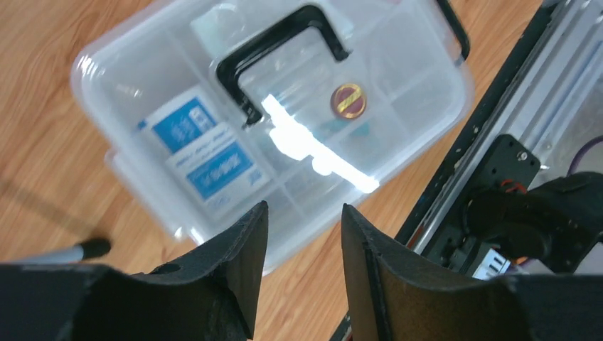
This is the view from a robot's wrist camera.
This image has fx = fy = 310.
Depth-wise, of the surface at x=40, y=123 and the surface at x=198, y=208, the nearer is the surface at x=198, y=208.
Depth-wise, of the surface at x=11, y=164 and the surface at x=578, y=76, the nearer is the surface at x=11, y=164.
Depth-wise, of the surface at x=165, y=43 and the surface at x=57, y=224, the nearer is the surface at x=165, y=43.
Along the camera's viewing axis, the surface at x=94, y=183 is 288 mm out.
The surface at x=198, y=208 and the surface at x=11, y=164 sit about 214 mm from each other.
